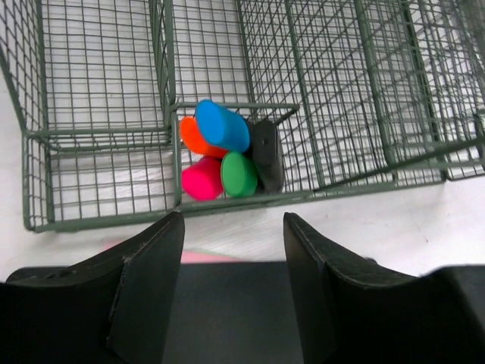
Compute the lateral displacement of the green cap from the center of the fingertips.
3 millimetres right.
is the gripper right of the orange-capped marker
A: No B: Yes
B
